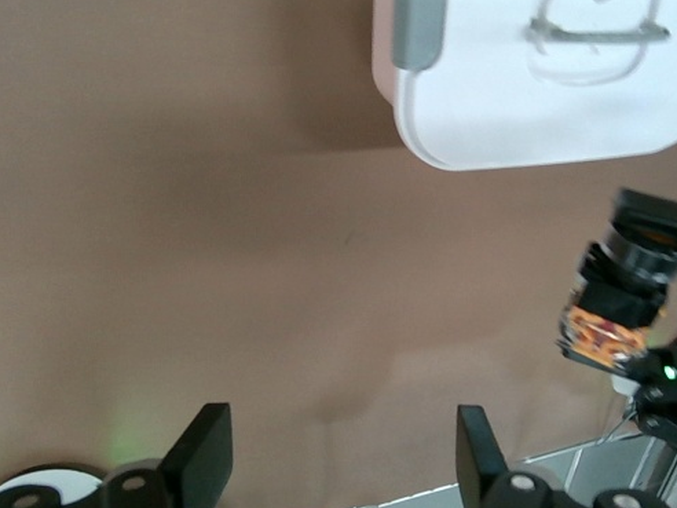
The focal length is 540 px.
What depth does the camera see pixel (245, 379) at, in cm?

Seen from the camera, pixel (245, 379) lies at a depth of 69.1 centimetres.

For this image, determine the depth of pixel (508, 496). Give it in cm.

Pixel (508, 496) appears at a camera distance of 10.7 centimetres.

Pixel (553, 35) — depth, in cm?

The range from the camera to pixel (553, 35) is 40.5 centimetres.

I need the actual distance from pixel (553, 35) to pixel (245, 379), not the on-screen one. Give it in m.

From pixel (553, 35) to pixel (245, 379) it is 0.524 metres.

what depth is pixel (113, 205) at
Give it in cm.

Measured from the camera, pixel (113, 205) is 53.8 centimetres away.

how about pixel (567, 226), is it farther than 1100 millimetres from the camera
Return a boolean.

False

